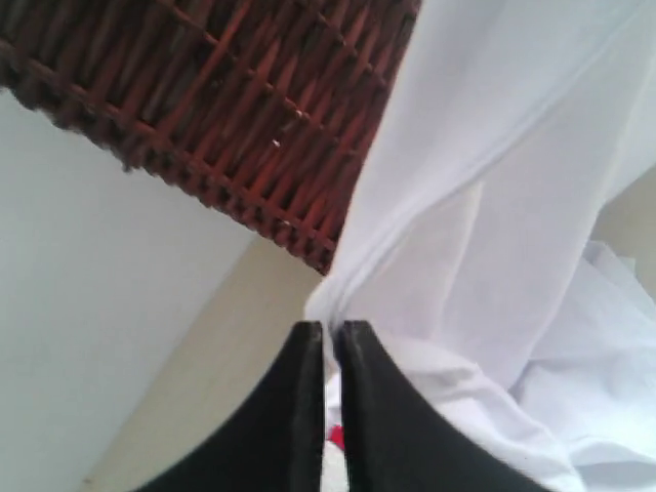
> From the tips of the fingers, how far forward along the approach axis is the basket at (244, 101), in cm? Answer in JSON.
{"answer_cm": 15.5}
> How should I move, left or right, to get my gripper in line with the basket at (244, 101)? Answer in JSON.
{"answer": "left"}
